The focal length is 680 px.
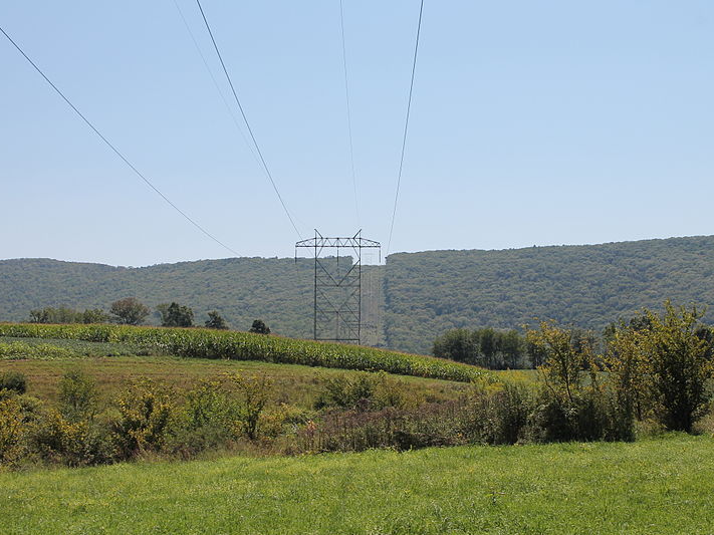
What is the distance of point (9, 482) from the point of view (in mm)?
13165

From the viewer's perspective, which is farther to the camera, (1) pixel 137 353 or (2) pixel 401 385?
(1) pixel 137 353

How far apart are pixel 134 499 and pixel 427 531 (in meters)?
5.00

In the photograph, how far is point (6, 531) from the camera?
8943mm

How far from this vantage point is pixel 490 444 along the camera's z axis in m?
16.0

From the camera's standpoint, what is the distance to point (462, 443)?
1589 cm

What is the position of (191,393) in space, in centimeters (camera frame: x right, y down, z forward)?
(-466, 356, 1889)

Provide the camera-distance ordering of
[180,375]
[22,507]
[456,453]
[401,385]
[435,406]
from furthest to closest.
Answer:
[180,375]
[401,385]
[435,406]
[456,453]
[22,507]

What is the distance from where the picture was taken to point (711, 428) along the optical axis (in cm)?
1755

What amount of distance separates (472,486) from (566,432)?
668 cm

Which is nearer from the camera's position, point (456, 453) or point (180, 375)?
point (456, 453)

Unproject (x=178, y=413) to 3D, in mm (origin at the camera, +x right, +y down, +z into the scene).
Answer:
(-4659, 3797, 17515)

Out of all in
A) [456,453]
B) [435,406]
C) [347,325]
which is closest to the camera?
[456,453]

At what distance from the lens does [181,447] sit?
16427 millimetres

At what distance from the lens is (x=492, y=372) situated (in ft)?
165

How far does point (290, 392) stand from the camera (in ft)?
99.4

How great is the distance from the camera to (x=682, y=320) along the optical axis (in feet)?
59.6

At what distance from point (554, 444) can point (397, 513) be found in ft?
24.0

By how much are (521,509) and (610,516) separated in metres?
1.08

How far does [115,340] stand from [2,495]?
40.0 m

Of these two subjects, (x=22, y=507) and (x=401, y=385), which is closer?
(x=22, y=507)

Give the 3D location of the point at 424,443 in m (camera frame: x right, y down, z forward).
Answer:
(1.58, 4.13, 15.87)

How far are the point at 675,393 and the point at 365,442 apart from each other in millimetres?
8370
